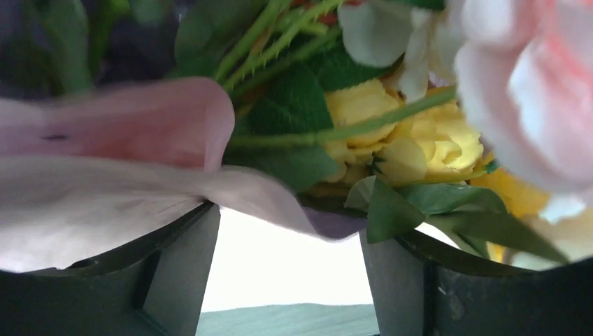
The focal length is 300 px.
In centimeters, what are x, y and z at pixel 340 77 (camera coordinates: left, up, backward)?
(-2.0, 4.0, -12.9)

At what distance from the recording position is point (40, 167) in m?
0.12

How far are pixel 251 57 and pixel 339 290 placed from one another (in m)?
0.20

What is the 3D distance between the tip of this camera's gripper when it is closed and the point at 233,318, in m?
0.20

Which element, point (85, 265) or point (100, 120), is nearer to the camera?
point (85, 265)

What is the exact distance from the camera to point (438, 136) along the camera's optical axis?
0.14m

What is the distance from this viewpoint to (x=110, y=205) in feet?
0.44

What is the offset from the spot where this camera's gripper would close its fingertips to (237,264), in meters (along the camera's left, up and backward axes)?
(0.041, -0.055, -0.091)

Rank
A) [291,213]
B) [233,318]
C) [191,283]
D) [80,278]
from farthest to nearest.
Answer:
[233,318]
[291,213]
[191,283]
[80,278]

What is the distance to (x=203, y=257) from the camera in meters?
0.12

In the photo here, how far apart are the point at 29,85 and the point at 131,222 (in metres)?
0.08

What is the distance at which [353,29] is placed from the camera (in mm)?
123

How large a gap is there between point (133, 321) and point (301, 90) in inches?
4.01

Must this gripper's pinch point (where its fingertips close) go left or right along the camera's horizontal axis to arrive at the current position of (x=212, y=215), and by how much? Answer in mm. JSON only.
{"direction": "left", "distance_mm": 34}

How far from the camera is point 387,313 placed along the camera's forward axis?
10.6 cm

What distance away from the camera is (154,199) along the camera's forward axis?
13.8 cm

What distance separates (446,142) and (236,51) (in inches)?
4.00

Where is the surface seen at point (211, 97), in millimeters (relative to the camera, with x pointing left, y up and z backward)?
(35, 32, -129)

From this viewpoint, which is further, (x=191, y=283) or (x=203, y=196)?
(x=203, y=196)

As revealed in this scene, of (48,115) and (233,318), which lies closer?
(48,115)

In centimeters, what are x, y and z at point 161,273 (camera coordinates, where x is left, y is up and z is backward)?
(3.7, -2.9, -8.5)

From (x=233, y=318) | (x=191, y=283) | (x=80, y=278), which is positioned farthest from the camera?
(x=233, y=318)

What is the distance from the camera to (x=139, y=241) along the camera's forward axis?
9.3cm

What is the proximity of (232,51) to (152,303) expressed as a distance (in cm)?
10.1

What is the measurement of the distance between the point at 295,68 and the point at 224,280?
7.62 inches

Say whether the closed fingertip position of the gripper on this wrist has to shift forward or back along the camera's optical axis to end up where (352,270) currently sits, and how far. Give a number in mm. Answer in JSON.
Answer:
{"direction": "forward", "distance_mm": 81}

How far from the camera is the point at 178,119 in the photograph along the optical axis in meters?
0.13
